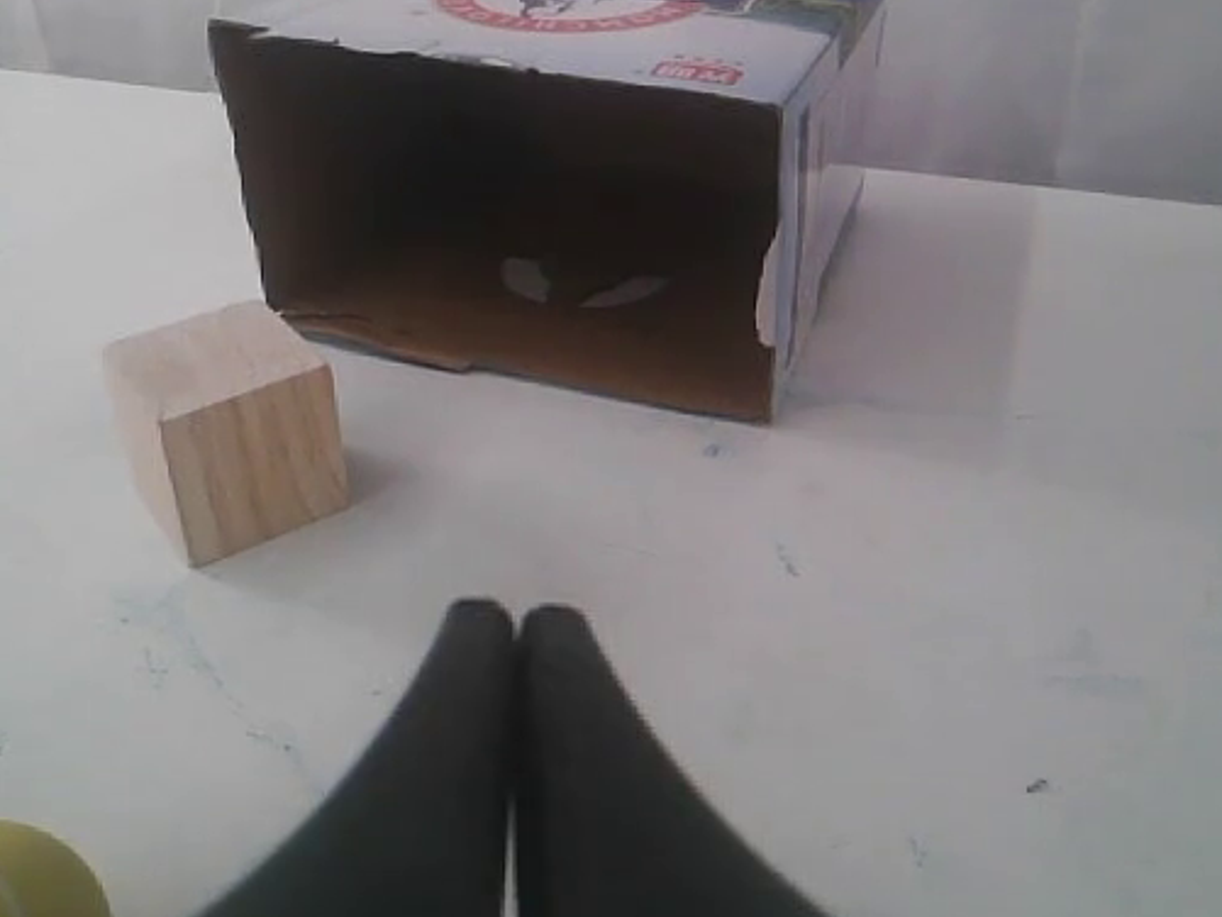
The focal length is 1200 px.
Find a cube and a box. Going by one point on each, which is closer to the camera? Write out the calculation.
Cube: at (223, 396), depth ≈ 38.6 cm
Box: at (537, 159), depth ≈ 68.9 cm
Depths: 38.6 < 68.9
Closer: cube
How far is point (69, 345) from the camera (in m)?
0.546
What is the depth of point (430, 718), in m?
0.092
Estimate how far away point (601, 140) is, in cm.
66.7
